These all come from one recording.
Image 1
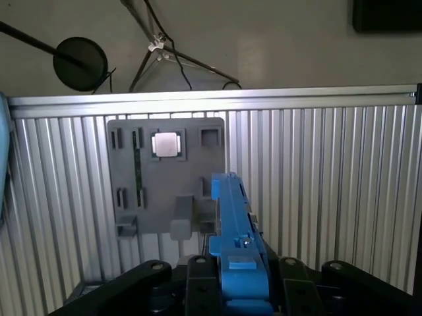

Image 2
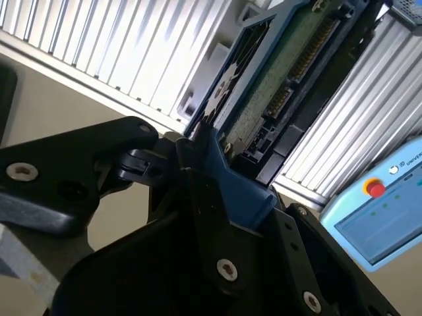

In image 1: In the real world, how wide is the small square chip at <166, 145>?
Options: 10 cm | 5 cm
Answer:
5 cm
